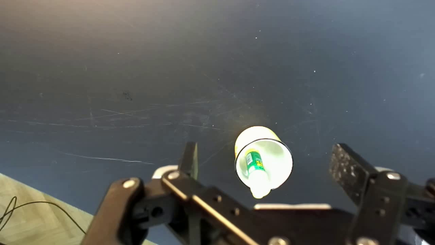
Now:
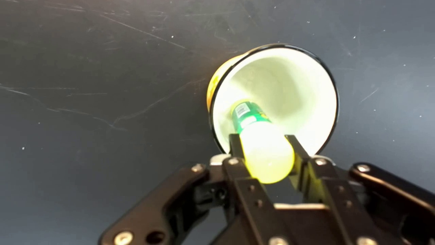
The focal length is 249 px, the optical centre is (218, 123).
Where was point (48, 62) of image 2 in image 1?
[159, 148]
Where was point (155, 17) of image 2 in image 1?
[203, 118]
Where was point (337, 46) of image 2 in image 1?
[301, 110]
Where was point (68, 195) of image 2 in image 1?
hidden
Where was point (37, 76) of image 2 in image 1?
[156, 154]
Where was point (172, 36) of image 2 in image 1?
[213, 125]
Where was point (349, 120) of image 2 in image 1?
[319, 147]
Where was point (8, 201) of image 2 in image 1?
hidden
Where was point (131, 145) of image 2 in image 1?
[202, 178]
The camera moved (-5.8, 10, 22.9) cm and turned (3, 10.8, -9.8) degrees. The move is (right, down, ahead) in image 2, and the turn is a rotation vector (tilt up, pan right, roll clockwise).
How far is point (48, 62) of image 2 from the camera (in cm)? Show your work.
Match in image 1: (159, 148)
Lens distortion: small
Corrected for the turn = (159, 148) rotated by (-3, -10.8, 9.8) degrees = (101, 148)
Disparity in y = 148 - 62 = 86 px
Pixels from centre = 148 - 123 = 25 px
Depth = (focal length · move down - pixels from centre · move ahead) / disparity = (249 · 10 - 25 · 22.9) / 86 = (2490 - 572.5) / 86 = 1917.5 / 86 = 22.3 cm
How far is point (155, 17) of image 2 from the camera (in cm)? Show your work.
Match in image 1: (203, 118)
Lens distortion: small
Corrected for the turn = (203, 118) rotated by (-3, -10.8, 9.8) degrees = (155, 124)
Disparity in y = 124 - 17 = 107 px
Pixels from centre = 124 - 123 = 1 px
Depth = (focal length · move down - pixels from centre · move ahead) / disparity = (249 · 10 - 1 · 22.9) / 107 = (2490 - 22.9) / 107 = 2467.1 / 107 = 23.1 cm
